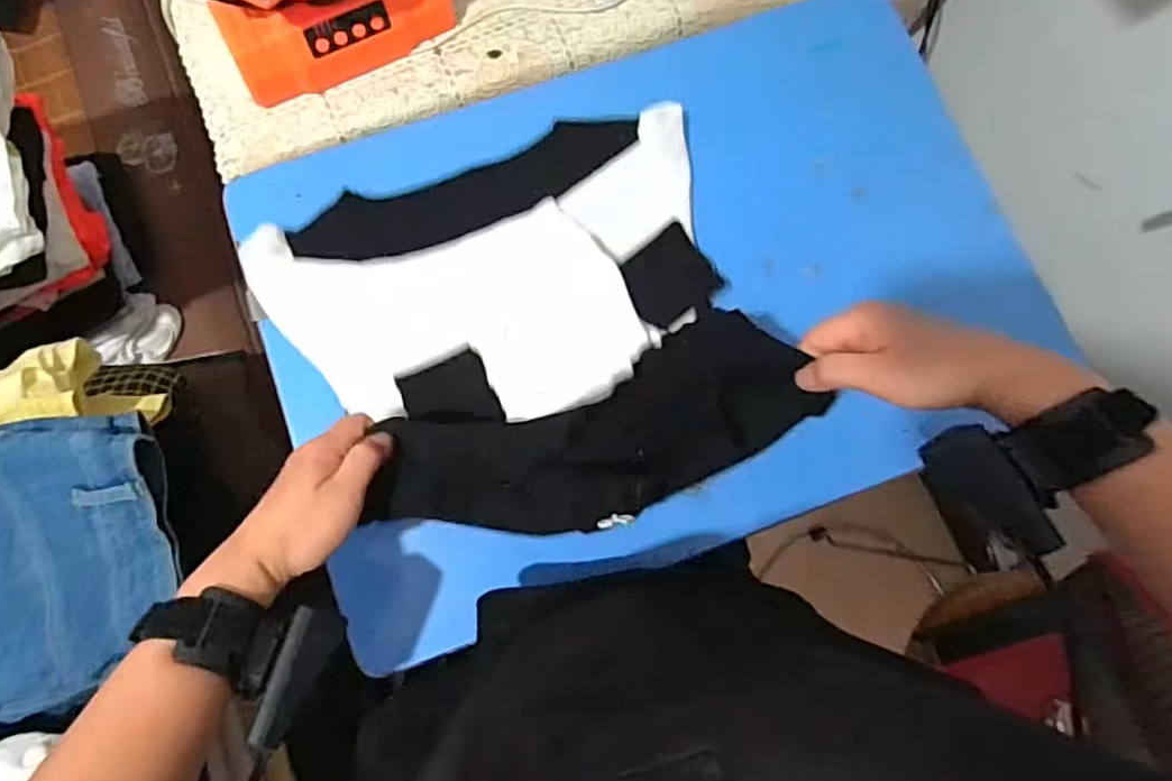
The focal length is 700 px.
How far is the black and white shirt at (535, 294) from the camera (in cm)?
49.4
